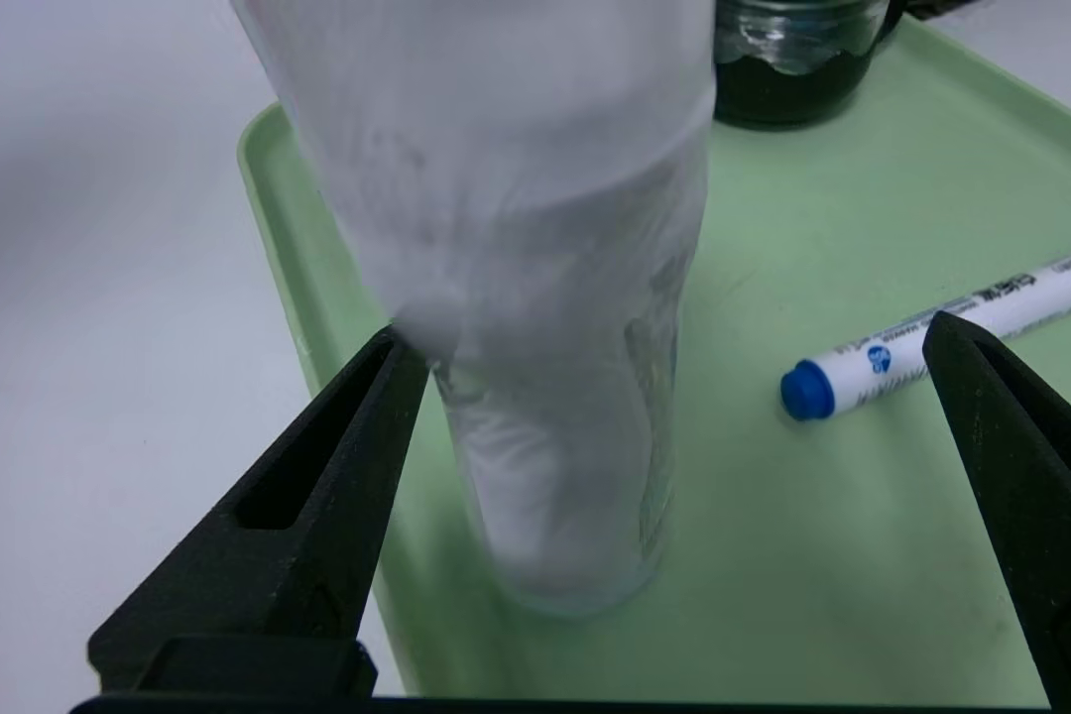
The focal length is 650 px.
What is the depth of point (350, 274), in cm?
20.8
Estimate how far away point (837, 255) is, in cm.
22.3
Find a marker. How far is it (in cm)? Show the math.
Location: (856, 373)
Edges: (990, 286), (1010, 336)
Size in pixels = √((1010 - 990)² + (336 - 286)²) = 54 px
True size ≈ 1.5 cm
Distance = focal length · true size / size in pixels = 650 · 1.5 / 54 = 18.1 cm
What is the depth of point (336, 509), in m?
0.084
